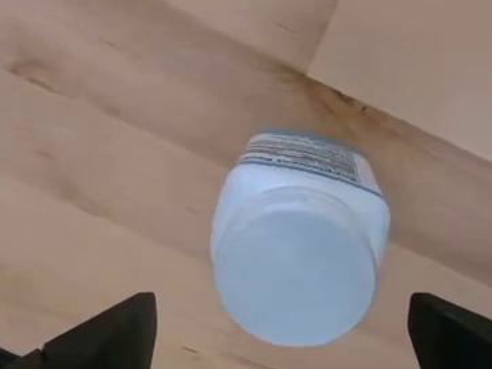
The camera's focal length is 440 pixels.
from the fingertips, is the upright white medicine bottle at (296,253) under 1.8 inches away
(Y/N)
Y

